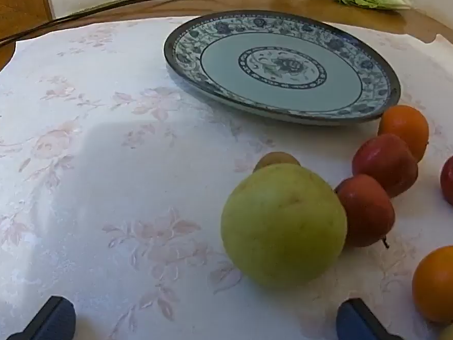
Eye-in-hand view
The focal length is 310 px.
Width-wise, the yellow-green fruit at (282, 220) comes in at 4.0 centimetres.
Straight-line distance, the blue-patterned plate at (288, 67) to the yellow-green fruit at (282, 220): 17.4 centimetres.
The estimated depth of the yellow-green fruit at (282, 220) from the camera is 9.2 centimetres.
